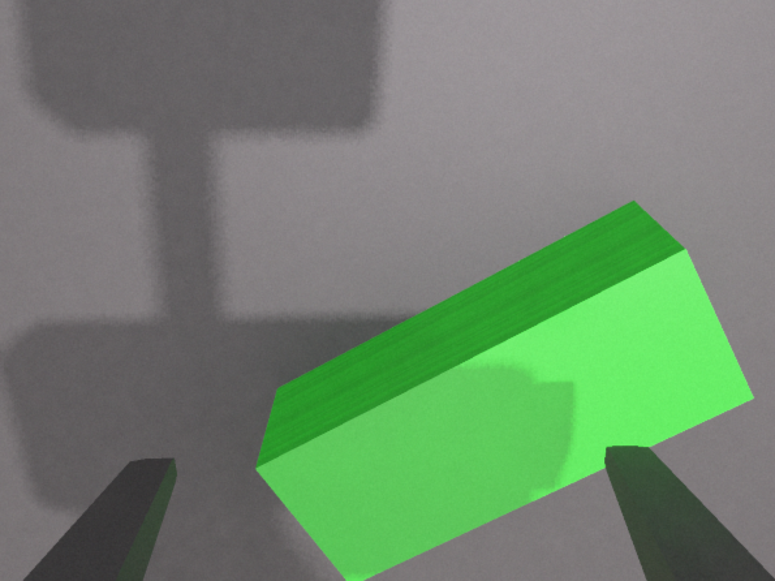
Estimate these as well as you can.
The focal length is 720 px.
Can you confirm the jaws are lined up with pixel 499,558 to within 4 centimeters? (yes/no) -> no
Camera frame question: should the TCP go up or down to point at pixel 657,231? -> up
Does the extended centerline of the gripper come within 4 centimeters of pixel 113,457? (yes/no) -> no
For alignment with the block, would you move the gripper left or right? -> right
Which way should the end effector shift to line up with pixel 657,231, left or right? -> right
